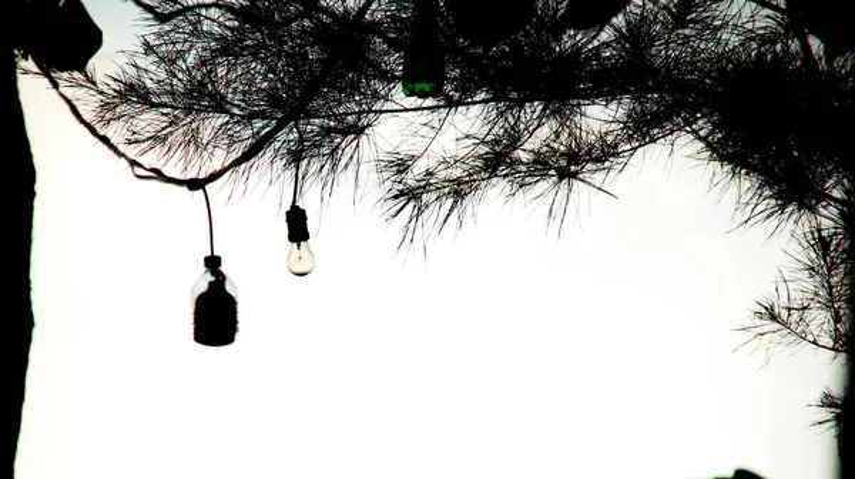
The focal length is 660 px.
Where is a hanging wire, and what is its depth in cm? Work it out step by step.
Pixel: (297, 166)
Endpoints: (294, 205), (298, 124)
Size in pixels = √((298 − 294)² + (205 − 124)²) = 81 px
Actual size ≈ 13.5 cm
Distance = focal length × actual size ÷ size in pixels = 660 × 13.5 ÷ 81 = 110.0 cm
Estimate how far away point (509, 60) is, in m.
1.02
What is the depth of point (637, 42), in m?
1.02
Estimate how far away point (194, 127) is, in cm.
113.7
